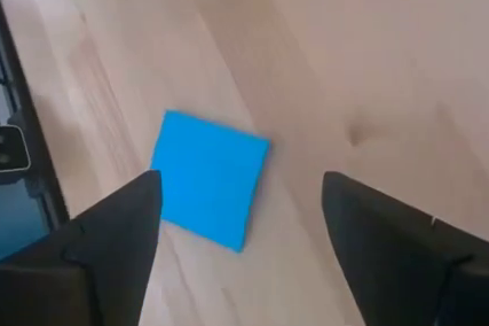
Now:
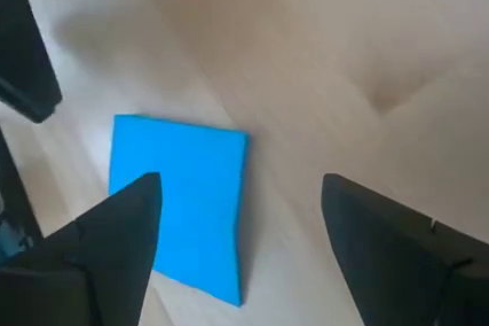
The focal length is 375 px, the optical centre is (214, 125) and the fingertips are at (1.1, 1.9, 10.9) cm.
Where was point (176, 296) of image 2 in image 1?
[188, 241]
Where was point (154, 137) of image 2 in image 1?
[197, 132]
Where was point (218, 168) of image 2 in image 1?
[245, 160]
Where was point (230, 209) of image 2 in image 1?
[249, 188]
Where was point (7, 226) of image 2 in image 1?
[29, 180]
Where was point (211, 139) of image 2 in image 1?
[240, 140]
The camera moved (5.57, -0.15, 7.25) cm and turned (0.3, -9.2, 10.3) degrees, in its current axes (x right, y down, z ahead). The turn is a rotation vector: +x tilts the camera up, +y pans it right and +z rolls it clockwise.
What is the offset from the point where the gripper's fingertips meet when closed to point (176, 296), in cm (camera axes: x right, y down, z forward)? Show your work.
Same point in image 1: (188, 241)
Lens distortion: small
Corrected for the turn = (188, 241) rotated by (-0.3, 9.2, -10.3) degrees = (270, 241)
Parallax in x = 270 - 176 = 94 px
Pixels from centre = 270 - 214 = 56 px
Depth = (focal length * move right - pixels from centre * move ahead) / parallax = (375 * 5.57 - 56 * 7.25) / 94 = (2088.75 - 406) / 94 = 1682.75 / 94 = 17.9 cm
Right of the camera = (x - centre x) * depth / focal length = (176 - 214) * 17.9 / 375 = -1.8 cm
Down from the camera = (y - centre y) * depth / focal length = (296 - 125) * 17.9 / 375 = 8.2 cm
From the fingertips = (right, down, depth) - fingertips = (-1.8, 8.2, 17.9) - (1.1, 1.9, 10.9) = (-2.9, 6.3, 7.0) cm
Would closing now pinch that exact spot? no
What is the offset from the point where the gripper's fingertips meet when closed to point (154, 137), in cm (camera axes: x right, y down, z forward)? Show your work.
Same point in image 1: (197, 132)
Lens distortion: small
Corrected for the turn = (197, 132) rotated by (-0.3, 9.2, -10.3) degrees = (259, 132)
Parallax in x = 259 - 154 = 105 px
Pixels from centre = 259 - 214 = 45 px
Depth = (focal length * move right - pixels from centre * move ahead) / parallax = (375 * 5.57 - 45 * 7.25) / 105 = (2088.75 - 326.25) / 105 = 1762.5 / 105 = 16.8 cm
Right of the camera = (x - centre x) * depth / focal length = (154 - 214) * 16.8 / 375 = -2.7 cm
Down from the camera = (y - centre y) * depth / focal length = (137 - 125) * 16.8 / 375 = 0.5 cm
From the fingertips = (right, down, depth) - fingertips = (-2.7, 0.5, 16.8) - (1.1, 1.9, 10.9) = (-3.8, -1.4, 5.9) cm
Would closing now pinch that exact spot? no
